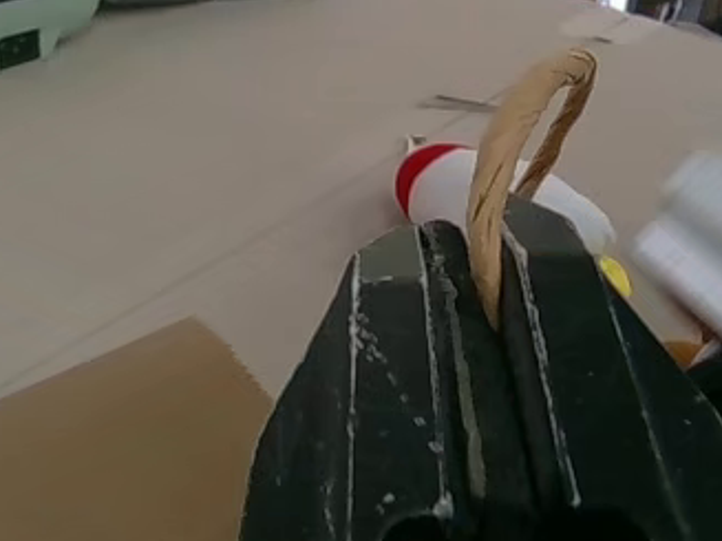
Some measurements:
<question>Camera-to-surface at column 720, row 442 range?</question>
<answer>6.2 cm</answer>
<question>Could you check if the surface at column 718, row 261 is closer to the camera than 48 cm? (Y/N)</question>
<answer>Y</answer>
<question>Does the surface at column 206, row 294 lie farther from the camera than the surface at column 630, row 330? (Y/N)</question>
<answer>Y</answer>
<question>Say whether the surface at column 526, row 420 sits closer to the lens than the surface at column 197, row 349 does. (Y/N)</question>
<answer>Y</answer>
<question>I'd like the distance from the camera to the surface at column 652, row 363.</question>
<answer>6.5 cm</answer>
